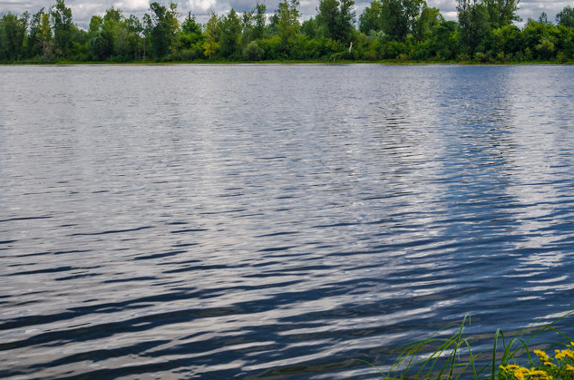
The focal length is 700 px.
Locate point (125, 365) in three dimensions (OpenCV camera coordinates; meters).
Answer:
(-2.01, 2.21, 9.22)

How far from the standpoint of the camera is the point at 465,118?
141ft

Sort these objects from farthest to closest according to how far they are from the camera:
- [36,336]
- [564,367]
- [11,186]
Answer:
1. [11,186]
2. [36,336]
3. [564,367]

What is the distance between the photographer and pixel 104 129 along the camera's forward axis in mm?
38583

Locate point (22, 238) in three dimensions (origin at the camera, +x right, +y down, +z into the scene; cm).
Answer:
(-564, 102, 1592)

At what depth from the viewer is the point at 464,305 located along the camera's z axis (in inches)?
430

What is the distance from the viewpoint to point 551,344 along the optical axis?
29.9ft

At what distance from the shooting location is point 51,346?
9.91 m

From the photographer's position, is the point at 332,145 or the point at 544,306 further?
the point at 332,145

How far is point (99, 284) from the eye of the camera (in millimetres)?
12540

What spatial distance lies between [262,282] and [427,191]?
9186 millimetres

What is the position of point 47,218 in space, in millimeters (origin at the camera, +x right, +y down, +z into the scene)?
(-5733, 667, 17798)

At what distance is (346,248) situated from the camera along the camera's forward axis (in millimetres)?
14541

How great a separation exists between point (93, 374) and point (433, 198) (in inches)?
487

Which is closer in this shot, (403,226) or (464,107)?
(403,226)

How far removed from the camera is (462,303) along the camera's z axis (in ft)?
36.1

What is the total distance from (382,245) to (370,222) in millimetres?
1974

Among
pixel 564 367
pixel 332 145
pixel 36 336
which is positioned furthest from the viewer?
pixel 332 145

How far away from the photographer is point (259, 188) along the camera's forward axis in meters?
21.2

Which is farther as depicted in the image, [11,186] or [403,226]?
[11,186]

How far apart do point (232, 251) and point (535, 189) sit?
408 inches

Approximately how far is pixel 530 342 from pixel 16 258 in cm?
988

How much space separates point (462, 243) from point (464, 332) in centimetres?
511
